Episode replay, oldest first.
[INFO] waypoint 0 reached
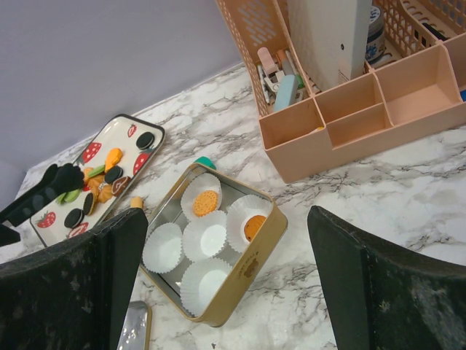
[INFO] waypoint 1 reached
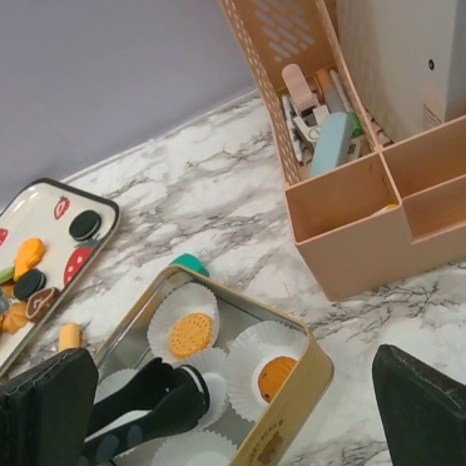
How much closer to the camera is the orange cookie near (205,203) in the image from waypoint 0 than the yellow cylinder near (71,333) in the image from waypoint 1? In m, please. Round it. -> 0.07 meters.
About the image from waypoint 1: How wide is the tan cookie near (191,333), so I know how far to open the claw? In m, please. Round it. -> Around 0.05 meters.
